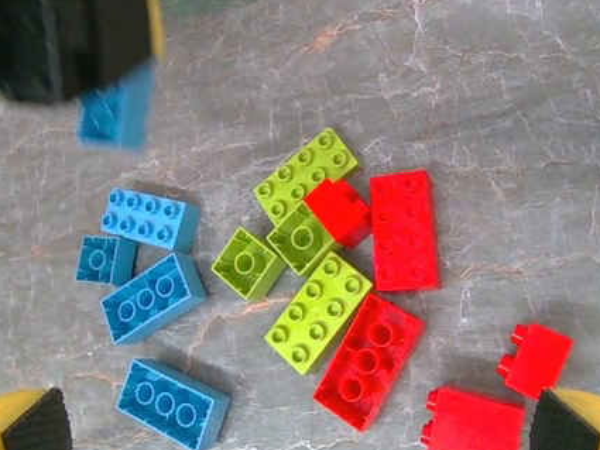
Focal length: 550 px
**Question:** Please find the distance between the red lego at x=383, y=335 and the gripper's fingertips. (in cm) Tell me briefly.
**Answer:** About 20.7 cm.

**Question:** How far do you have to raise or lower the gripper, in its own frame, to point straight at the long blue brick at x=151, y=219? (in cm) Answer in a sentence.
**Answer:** Move 9.5 cm down.

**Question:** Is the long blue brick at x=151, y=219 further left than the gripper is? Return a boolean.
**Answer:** True

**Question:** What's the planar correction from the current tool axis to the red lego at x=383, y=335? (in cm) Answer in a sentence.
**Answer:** The gripper should go 4.6 cm right and 11.7 cm down.

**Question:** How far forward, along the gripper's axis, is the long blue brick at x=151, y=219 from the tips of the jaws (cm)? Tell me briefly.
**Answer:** About 25.6 cm.

